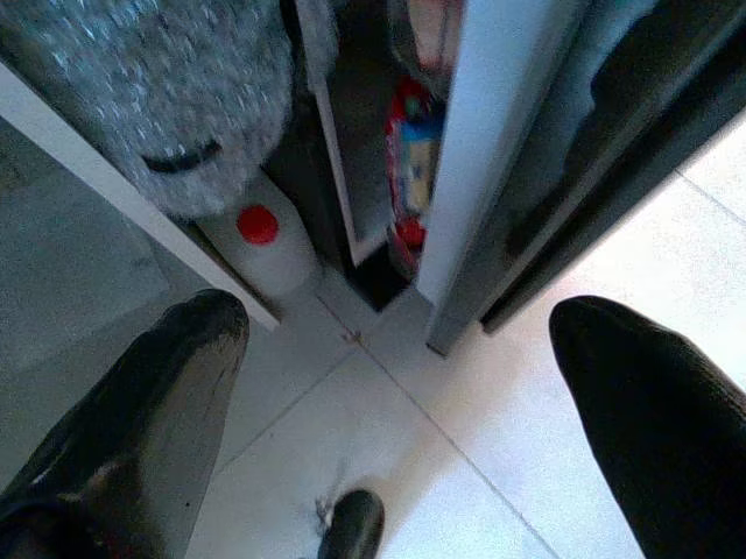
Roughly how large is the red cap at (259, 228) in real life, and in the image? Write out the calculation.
True size ≈ 5.2 cm
Opposite edges: (243, 209), (271, 242)
Size in pixels = sqrt((271 - 243)^2 + (242 - 209)^2) = 43 px
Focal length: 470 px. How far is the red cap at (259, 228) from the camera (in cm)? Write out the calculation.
Distance from the camera = focal length * true size / size in pixels = 470 * 5.2 / 43 = 56.8 cm
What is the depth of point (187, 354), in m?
0.073
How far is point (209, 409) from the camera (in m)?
0.081
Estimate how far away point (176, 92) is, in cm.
21.5
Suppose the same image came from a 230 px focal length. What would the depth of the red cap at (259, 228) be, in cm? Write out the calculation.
Distance from the camera = focal length * true size / size in pixels = 230 * 5.2 / 43 = 27.8 cm
